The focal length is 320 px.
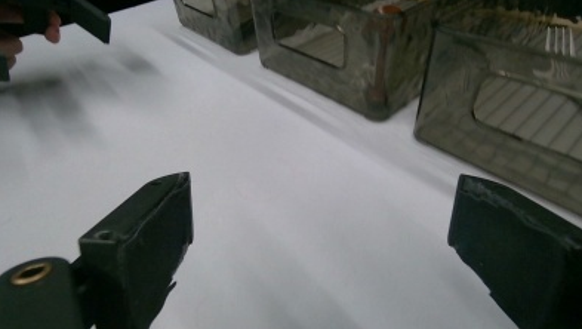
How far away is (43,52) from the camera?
41.1 centimetres

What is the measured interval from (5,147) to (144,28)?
25.3cm

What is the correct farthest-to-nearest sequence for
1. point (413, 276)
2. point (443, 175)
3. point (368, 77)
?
point (368, 77) > point (443, 175) > point (413, 276)

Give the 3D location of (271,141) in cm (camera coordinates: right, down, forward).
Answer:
(-1.4, -1.7, 23.3)

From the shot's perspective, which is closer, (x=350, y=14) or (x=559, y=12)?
(x=350, y=14)

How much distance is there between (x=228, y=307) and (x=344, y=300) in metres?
0.053

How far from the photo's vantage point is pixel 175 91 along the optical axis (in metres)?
0.304

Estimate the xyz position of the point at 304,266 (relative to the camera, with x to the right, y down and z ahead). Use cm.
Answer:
(0.7, 5.0, 15.9)

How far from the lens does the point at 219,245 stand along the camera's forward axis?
0.173m

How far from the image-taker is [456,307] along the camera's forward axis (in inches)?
5.44

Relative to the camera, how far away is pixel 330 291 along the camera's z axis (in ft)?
0.487

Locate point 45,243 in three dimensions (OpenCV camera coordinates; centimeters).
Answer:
(-14.3, 4.6, 18.5)

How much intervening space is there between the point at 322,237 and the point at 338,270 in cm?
2.0

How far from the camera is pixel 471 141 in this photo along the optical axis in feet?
0.621

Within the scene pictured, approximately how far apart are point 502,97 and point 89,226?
0.299m

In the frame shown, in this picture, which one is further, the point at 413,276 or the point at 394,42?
the point at 394,42

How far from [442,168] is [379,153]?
0.039m

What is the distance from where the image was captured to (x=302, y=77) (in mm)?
279

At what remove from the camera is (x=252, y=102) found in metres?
0.273

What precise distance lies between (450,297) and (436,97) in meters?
0.112

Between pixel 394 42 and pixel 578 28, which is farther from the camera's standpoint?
pixel 578 28

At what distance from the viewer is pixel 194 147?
0.237 meters

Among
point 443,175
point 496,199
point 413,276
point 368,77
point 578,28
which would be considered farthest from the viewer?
point 578,28
